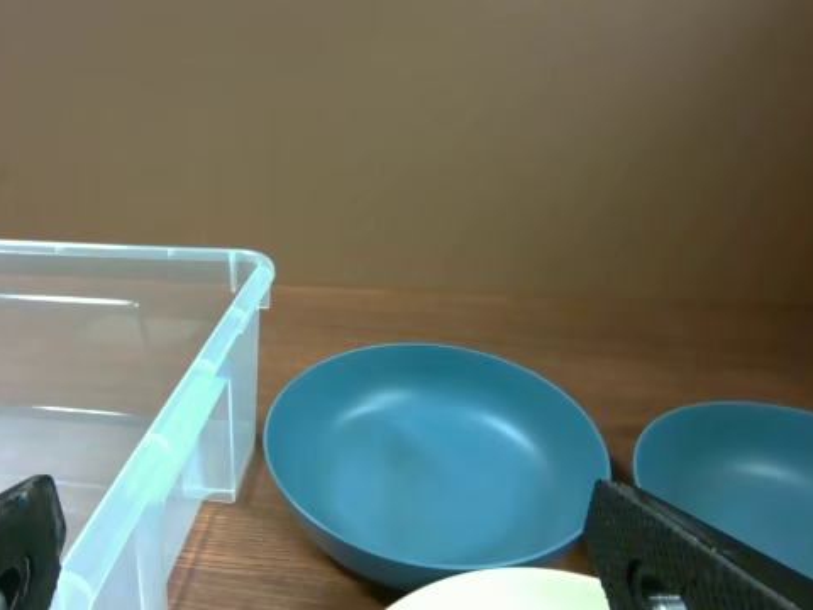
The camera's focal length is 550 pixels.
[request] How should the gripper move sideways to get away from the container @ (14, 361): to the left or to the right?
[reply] right
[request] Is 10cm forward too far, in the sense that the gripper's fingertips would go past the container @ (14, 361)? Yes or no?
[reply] no
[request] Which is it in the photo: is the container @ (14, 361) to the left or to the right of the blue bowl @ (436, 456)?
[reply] left
